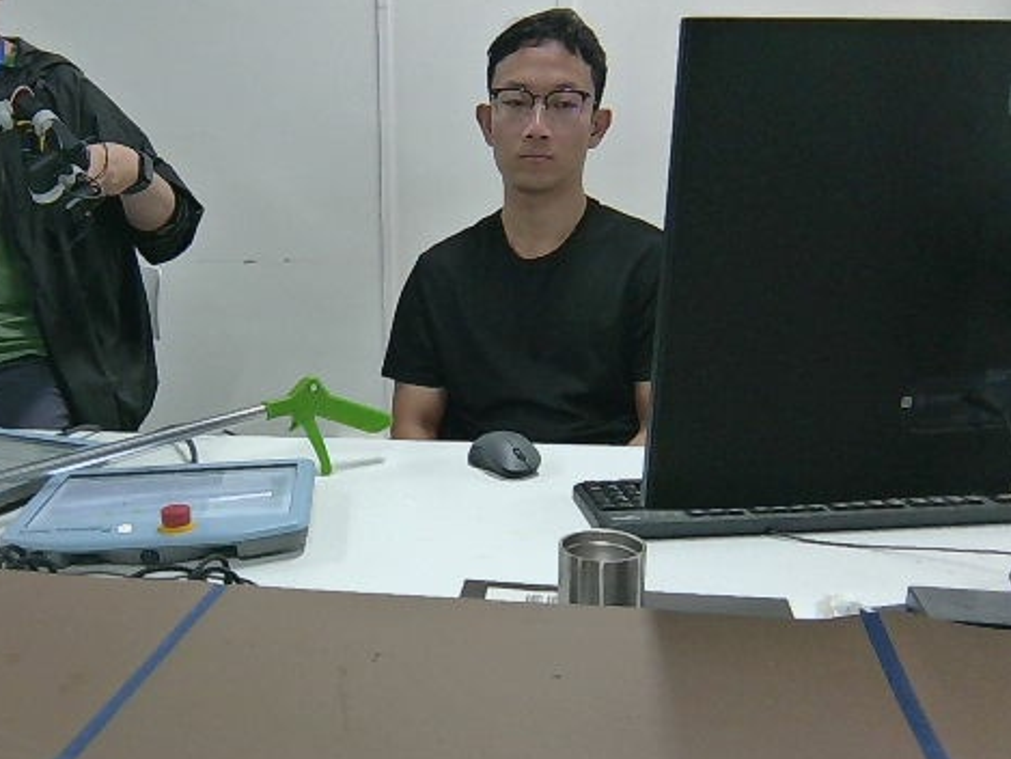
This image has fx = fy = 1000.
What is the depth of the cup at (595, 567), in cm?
64.3
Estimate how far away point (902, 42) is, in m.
0.601
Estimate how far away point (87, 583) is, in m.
0.660
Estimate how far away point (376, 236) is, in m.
2.473
